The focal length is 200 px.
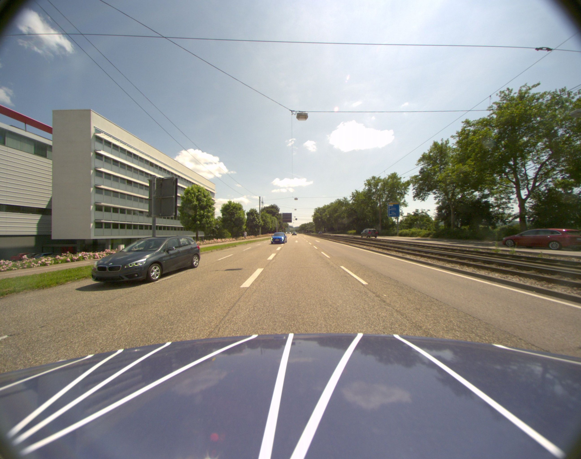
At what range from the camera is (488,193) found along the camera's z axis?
2727 centimetres

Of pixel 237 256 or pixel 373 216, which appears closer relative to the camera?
pixel 237 256

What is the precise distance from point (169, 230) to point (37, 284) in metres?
62.3

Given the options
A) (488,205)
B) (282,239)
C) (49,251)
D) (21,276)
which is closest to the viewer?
(21,276)

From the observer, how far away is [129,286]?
275 inches

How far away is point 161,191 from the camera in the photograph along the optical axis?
46.6 feet

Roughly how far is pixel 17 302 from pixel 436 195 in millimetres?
45777

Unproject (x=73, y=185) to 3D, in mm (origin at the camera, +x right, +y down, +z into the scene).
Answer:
(-41617, -8785, 38958)

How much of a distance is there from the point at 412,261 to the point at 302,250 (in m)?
8.79

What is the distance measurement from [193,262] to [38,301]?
4563 mm

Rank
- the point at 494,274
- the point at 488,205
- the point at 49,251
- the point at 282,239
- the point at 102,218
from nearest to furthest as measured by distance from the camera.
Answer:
the point at 494,274 → the point at 282,239 → the point at 488,205 → the point at 102,218 → the point at 49,251

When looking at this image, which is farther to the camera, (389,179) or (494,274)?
(389,179)

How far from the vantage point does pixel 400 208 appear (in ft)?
185

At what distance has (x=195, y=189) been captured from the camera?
27.0 meters

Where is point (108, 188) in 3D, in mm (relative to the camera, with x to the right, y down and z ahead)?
(-37518, -8779, 41708)

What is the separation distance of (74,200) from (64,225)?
524 centimetres

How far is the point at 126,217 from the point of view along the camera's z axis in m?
46.8

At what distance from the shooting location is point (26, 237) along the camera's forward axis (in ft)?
138

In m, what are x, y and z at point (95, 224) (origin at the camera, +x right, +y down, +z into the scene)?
(-37.98, -1.48, 39.49)

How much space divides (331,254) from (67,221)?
52145 millimetres

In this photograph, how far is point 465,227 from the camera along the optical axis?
33755 millimetres

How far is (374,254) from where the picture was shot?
13206 millimetres

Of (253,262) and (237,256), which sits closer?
(253,262)
